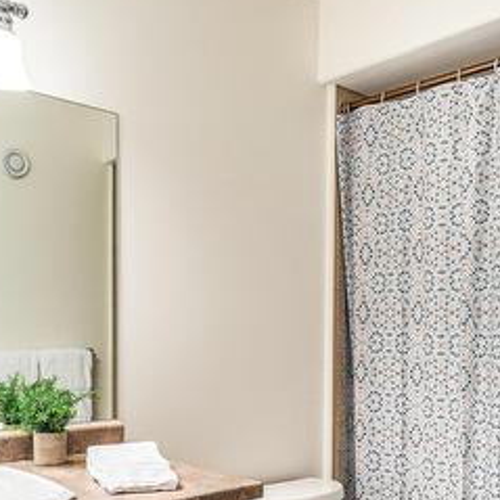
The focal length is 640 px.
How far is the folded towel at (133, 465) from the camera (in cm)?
146.9
